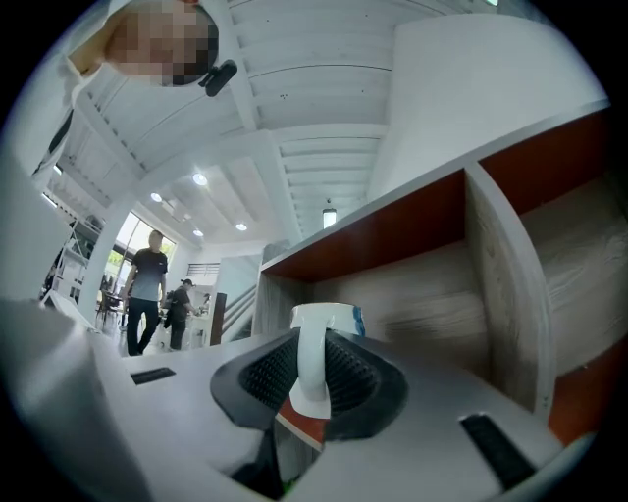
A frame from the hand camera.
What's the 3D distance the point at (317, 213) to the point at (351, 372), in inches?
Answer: 102.4 in
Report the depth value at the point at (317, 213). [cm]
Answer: 255.6 cm
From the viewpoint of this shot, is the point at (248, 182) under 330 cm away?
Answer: yes
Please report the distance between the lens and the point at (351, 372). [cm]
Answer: 7.2 cm
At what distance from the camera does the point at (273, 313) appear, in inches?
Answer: 9.8 in
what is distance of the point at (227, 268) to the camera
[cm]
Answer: 293.9 cm
